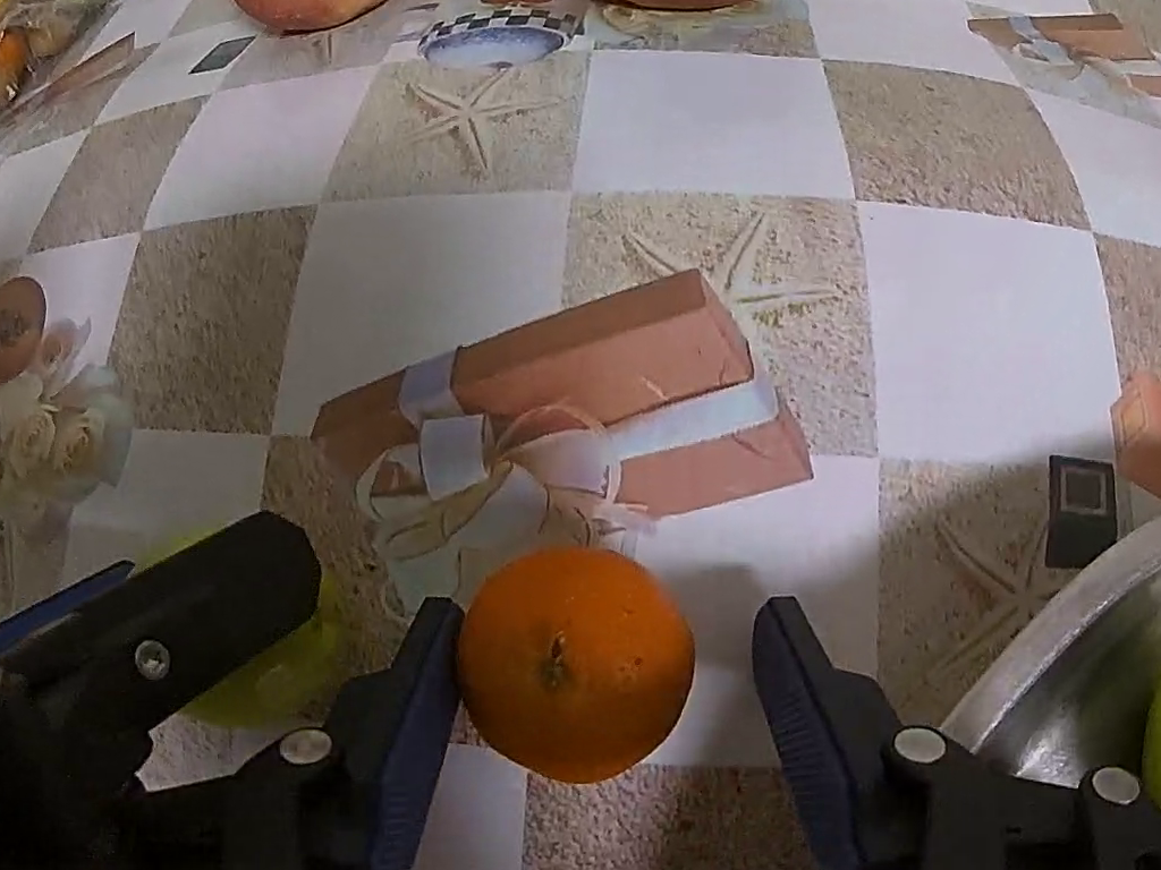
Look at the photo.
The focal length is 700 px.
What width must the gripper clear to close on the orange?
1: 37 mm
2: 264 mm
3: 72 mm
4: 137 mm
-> 1: 37 mm
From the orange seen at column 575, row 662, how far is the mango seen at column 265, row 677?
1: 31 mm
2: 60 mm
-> 2: 60 mm
